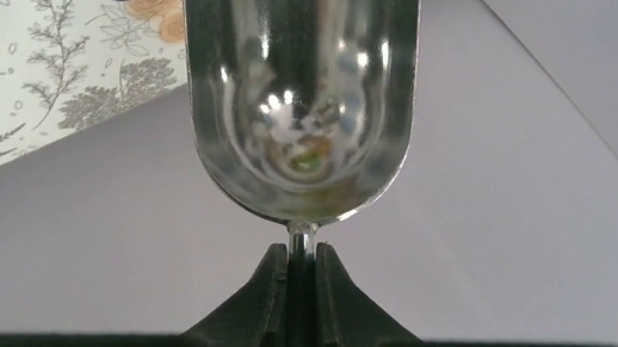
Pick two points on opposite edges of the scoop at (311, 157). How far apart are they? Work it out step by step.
True size ~ 5.2 cm
Endpoints: (201, 157), (403, 157)
Size in pixels = 403 - 201 = 202 px
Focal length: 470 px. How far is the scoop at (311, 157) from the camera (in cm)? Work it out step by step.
Distance from the camera = focal length * true size / size in pixels = 470 * 5.2 / 202 = 12.1 cm
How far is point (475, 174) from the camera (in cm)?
46.9
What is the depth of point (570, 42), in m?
0.493
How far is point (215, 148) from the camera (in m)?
0.123
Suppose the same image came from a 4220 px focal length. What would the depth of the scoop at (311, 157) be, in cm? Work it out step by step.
Distance from the camera = focal length * true size / size in pixels = 4220 * 5.2 / 202 = 108.6 cm
